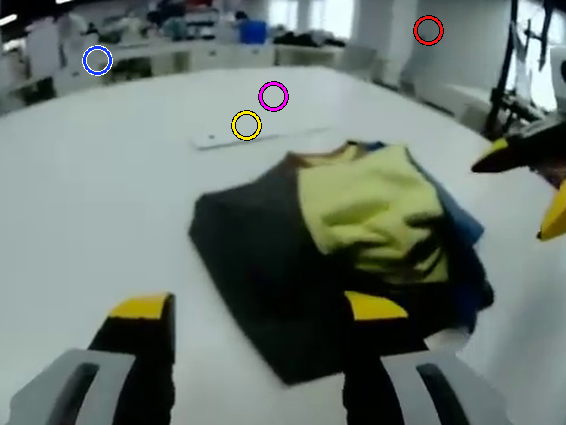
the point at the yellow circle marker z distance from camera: 0.42 metres
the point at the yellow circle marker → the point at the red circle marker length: 5.04 metres
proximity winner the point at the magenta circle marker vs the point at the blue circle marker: the point at the magenta circle marker
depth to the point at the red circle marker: 3.32 metres
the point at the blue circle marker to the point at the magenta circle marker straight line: 1.75 metres
